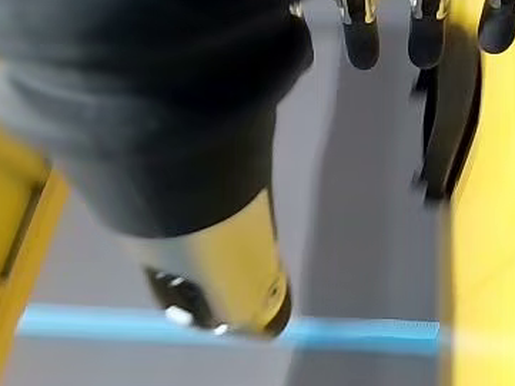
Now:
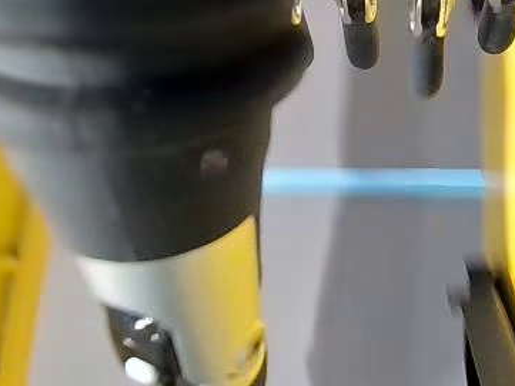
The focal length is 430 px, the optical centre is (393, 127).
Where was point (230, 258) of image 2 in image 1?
on the gripper
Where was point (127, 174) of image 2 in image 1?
on the gripper
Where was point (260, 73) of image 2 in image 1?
on the gripper
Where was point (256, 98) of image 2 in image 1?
on the gripper
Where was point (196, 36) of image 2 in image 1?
on the gripper
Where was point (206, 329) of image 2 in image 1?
on the gripper
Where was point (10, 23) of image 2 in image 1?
on the gripper
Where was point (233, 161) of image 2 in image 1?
on the gripper
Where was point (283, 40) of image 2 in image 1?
on the gripper
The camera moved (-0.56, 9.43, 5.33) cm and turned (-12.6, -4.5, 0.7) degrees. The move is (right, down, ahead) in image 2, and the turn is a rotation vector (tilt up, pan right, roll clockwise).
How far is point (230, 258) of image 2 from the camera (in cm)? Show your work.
In image 1: it moves with the camera, so can't triangulate
Estimated depth ~ 6.7 cm
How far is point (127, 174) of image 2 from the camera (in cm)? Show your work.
In image 1: it moves with the camera, so can't triangulate
Estimated depth ~ 5.0 cm
